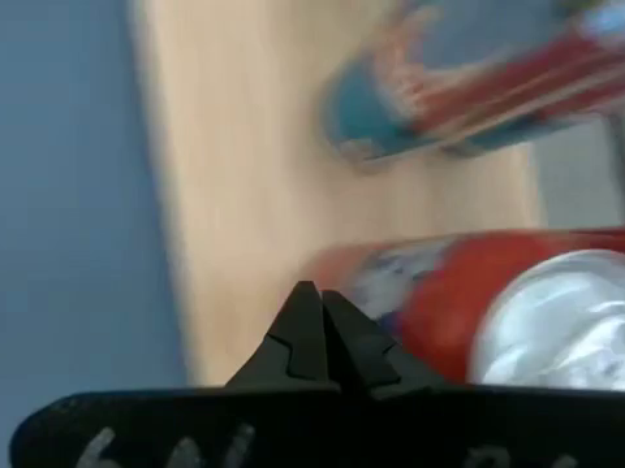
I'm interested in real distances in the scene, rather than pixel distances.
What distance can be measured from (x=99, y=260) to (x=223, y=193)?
7.9 centimetres

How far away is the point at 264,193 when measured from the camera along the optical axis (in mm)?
190

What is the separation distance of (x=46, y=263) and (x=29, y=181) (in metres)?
0.04

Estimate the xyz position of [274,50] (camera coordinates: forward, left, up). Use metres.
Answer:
(0.197, 0.018, 0.086)

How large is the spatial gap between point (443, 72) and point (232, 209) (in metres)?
0.10

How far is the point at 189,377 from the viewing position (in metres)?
0.22

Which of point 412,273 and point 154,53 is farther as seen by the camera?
point 154,53

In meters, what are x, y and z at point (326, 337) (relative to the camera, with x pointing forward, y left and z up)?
(0.087, -0.003, -0.021)

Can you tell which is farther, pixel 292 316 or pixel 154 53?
pixel 154 53

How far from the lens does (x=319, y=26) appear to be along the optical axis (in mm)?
206

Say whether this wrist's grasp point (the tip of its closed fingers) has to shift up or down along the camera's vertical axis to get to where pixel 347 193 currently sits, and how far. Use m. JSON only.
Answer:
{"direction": "up", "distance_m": 0.039}

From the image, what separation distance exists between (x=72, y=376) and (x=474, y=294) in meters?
0.19

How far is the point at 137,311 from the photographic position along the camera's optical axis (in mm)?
211

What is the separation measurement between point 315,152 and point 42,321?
15.6 centimetres

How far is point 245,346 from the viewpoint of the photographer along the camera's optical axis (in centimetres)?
18.1

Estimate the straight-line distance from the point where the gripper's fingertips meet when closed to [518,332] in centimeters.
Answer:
5.5

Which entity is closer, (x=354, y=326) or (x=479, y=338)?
(x=354, y=326)

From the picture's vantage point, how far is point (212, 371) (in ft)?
0.58

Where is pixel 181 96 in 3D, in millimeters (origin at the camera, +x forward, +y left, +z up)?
(183, 58, 61)

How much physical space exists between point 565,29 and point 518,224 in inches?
6.03

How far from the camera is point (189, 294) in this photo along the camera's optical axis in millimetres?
177

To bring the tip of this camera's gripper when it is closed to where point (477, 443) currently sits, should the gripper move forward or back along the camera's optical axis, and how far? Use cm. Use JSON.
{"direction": "back", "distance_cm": 7.0}

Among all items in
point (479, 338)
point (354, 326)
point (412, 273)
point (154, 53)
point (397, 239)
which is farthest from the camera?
point (397, 239)

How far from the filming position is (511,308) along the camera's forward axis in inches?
4.68

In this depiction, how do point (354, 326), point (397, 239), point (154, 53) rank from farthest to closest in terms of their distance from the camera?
point (397, 239) > point (154, 53) > point (354, 326)

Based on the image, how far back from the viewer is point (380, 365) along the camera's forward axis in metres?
0.07

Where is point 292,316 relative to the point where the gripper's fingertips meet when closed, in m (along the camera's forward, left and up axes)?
(-0.024, 0.007, 0.002)
